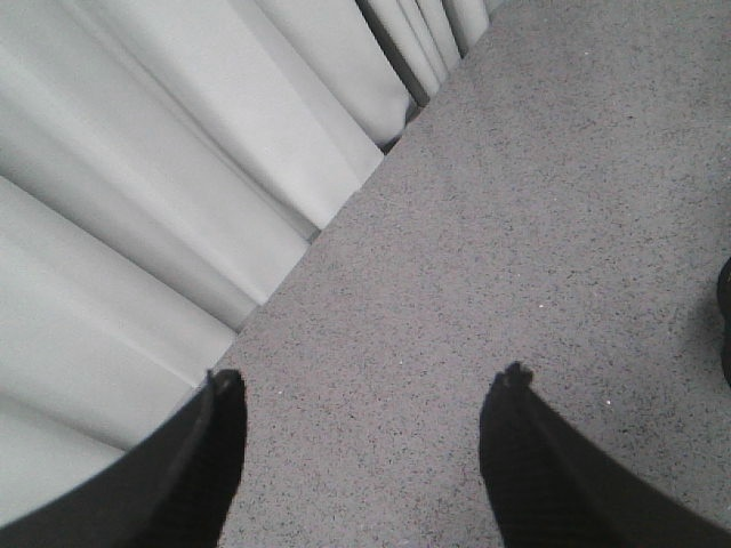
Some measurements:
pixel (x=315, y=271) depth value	62.9 cm
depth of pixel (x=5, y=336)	45.7 cm
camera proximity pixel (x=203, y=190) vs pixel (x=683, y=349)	pixel (x=683, y=349)
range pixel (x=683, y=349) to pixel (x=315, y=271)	36.1 cm
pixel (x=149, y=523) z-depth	6.4 cm
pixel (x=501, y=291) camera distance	51.5 cm
